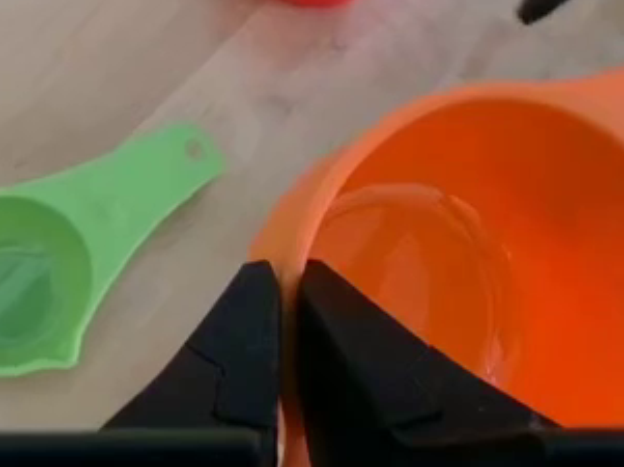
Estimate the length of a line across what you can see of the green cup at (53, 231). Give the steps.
Physical span ≈ 5.6 cm
Edges: (36, 179), (86, 326)
Apparent span = √((86 − 36)² + (326 − 179)²) = 155 px
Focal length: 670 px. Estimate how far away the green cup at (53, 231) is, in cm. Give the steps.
Depth = focal length × physical span / apparent span = 670 × 5.6 / 155 = 24.2 cm
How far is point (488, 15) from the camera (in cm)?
36.4
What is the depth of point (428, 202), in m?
0.146
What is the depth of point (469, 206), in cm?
14.6
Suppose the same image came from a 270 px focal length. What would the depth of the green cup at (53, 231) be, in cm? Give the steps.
Depth = focal length × physical span / apparent span = 270 × 5.6 / 155 = 9.8 cm
